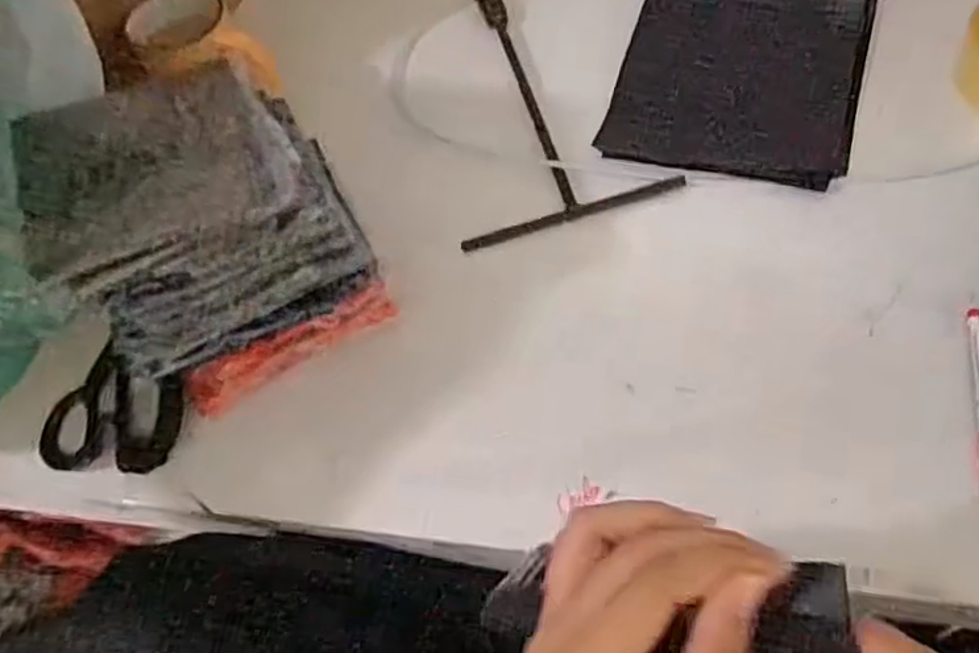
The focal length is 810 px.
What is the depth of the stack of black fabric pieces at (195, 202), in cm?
48.7
